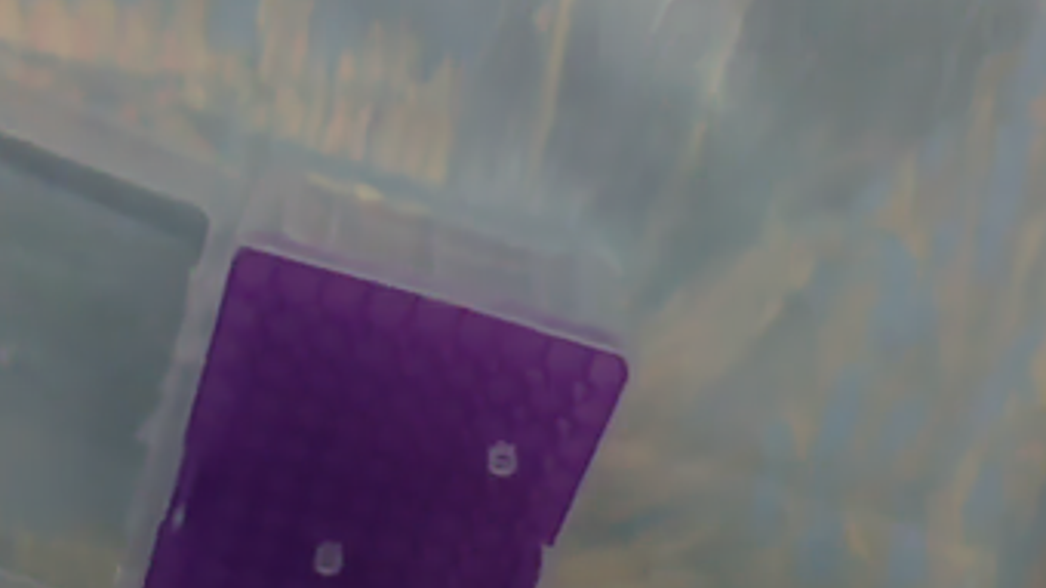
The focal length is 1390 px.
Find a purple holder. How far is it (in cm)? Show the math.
Position in the image: (398, 414)
Endpoints: (180, 471), (539, 571)
Apparent size = √((539 − 180)² + (571 − 471)²) = 373 px
Physical size ≈ 7.7 cm
Distance from the camera = focal length × physical size ÷ apparent size = 1390 × 7.7 ÷ 373 = 28.7 cm
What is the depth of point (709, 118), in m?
0.289
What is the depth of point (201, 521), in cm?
28.7
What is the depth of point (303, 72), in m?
0.285
